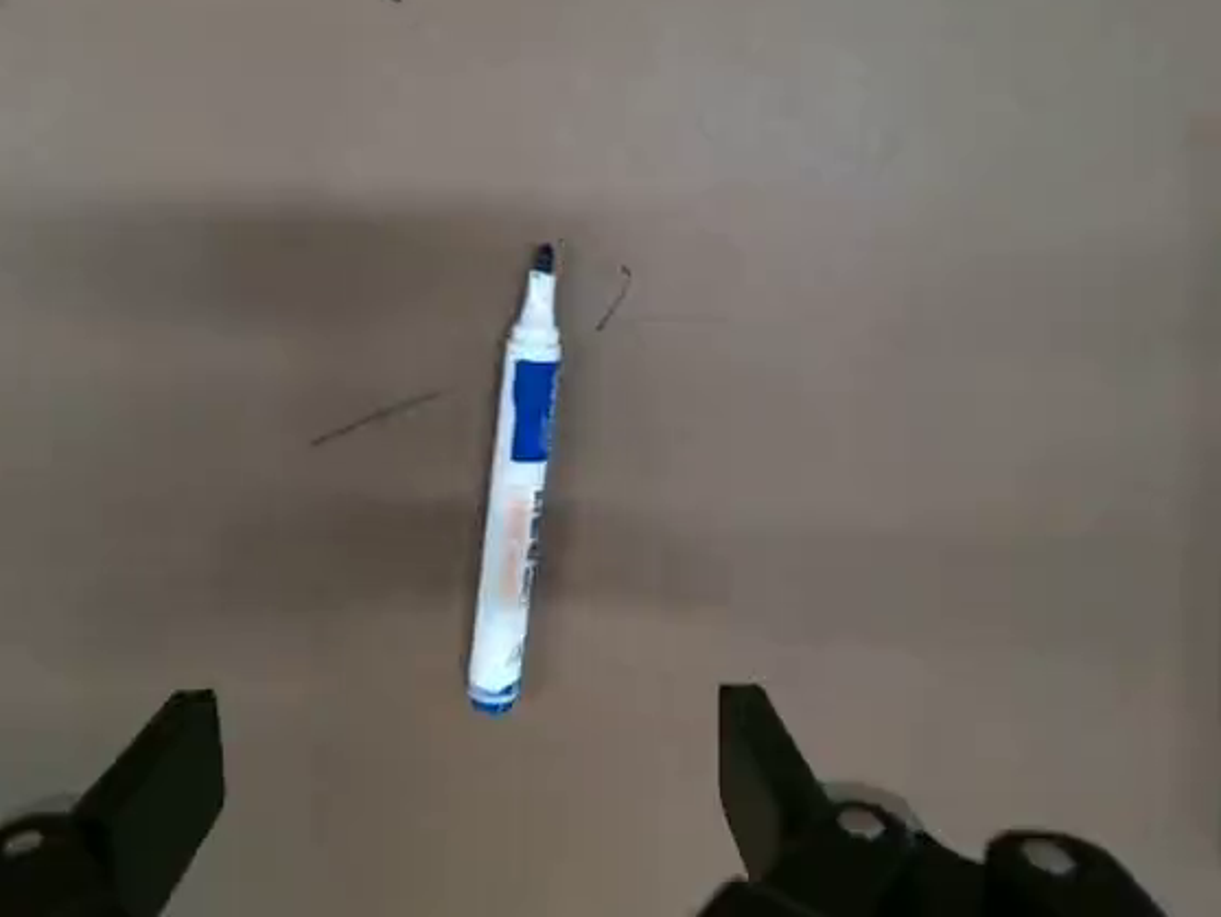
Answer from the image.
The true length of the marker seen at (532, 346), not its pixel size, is 13.6 cm.
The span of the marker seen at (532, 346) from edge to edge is 1.5 cm.
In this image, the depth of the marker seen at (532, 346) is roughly 22.6 cm.
